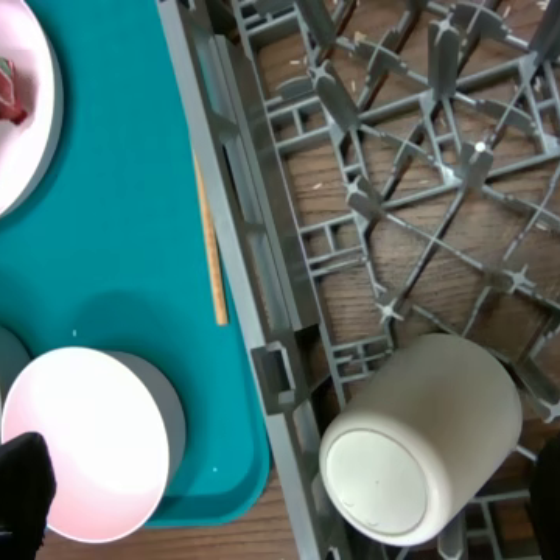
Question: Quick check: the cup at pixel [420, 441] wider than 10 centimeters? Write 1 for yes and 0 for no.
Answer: 0

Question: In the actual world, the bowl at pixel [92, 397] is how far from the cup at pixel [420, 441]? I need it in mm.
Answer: ~231 millimeters

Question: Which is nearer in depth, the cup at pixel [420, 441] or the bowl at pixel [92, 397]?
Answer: the cup

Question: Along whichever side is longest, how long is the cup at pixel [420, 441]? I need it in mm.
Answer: ~94 millimeters

